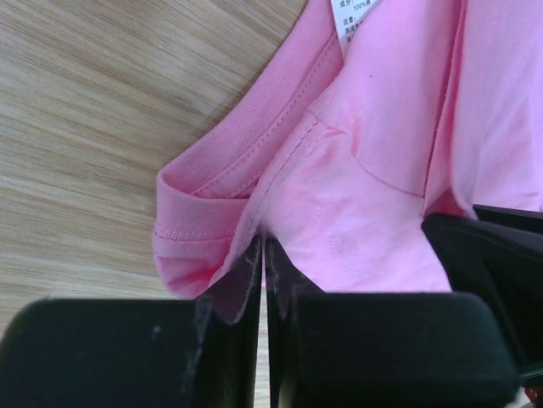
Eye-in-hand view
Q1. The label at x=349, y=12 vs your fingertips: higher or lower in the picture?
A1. higher

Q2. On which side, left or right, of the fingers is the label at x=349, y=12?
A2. right

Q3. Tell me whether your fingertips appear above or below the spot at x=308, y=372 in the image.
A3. above

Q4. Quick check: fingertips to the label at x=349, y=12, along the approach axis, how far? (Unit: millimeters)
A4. 48 mm

